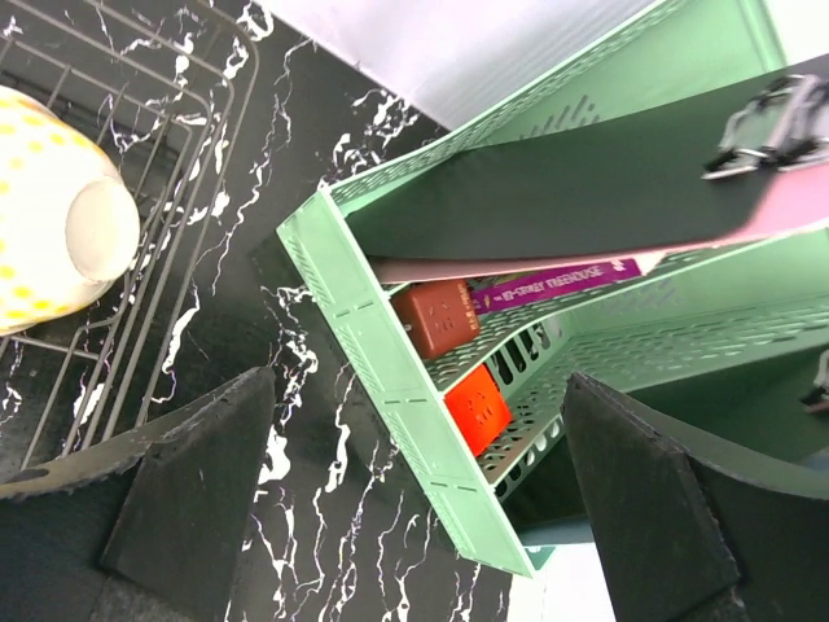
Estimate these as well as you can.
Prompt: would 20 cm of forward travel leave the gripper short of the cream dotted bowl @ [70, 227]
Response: no

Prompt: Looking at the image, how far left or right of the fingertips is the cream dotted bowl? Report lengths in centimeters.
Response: Approximately 15.7 cm to the left.

